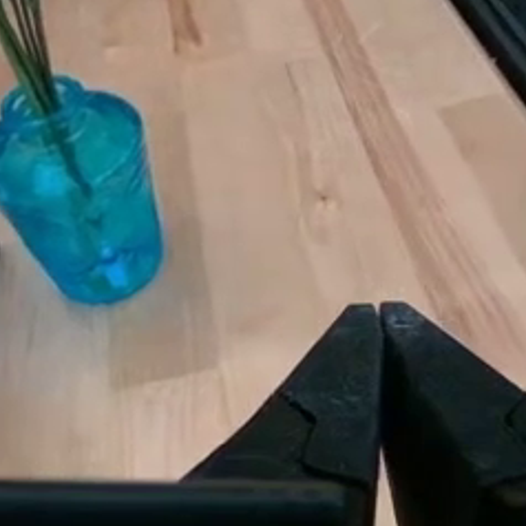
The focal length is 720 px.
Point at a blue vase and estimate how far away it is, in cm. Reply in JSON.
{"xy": [74, 219], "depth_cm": 29.5}
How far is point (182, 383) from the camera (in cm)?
30.4
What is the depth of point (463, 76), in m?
0.436
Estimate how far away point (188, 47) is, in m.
0.488
